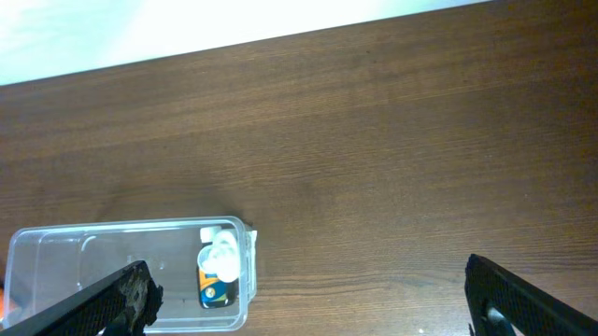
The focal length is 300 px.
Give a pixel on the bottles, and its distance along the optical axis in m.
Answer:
(220, 266), 0.362 m

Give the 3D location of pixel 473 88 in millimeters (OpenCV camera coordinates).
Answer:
(276, -123, 468)

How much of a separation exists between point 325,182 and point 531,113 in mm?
326

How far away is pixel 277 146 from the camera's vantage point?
0.487 m

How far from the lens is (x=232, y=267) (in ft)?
1.194

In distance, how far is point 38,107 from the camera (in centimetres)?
55.4

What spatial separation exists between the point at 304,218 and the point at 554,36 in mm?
483

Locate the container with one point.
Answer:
(56, 235)

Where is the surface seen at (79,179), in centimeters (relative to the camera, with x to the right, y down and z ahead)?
(-37.2, 2.2, 51.7)

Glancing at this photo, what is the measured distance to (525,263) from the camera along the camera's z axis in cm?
41.5

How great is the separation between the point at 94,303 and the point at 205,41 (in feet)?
1.716

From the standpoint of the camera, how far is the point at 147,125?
20.52 inches

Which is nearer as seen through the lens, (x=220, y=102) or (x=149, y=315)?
(x=149, y=315)

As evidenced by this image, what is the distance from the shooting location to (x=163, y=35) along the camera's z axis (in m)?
0.491

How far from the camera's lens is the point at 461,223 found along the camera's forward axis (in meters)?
0.434

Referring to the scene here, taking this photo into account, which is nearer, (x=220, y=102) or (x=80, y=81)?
(x=220, y=102)

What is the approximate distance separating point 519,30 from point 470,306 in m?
0.557

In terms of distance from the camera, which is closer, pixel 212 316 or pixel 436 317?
pixel 436 317

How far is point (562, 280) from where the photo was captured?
1.333ft
